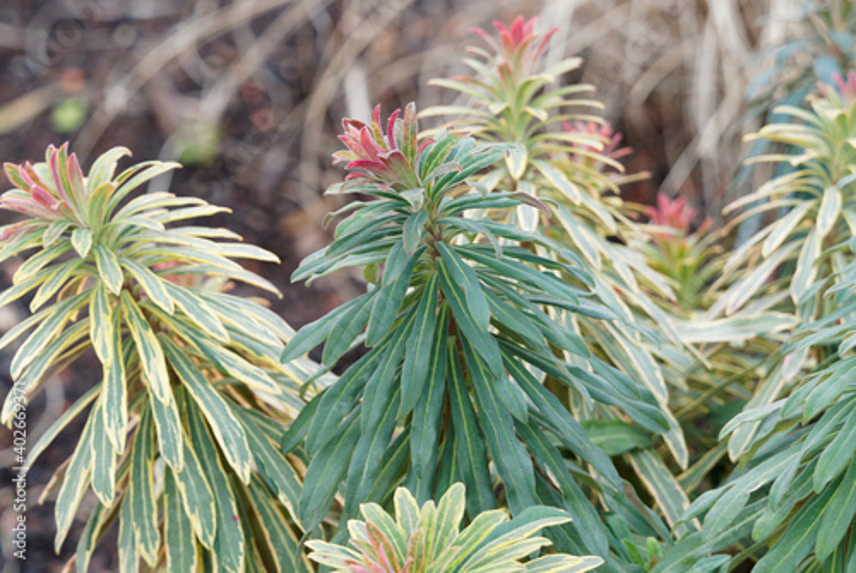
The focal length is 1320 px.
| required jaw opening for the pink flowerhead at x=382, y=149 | 1.6 inches. |
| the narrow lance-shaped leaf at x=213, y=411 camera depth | 24.3 inches. |
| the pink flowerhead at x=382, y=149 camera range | 21.9 inches. |
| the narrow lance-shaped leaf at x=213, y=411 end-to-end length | 3.1 inches. |
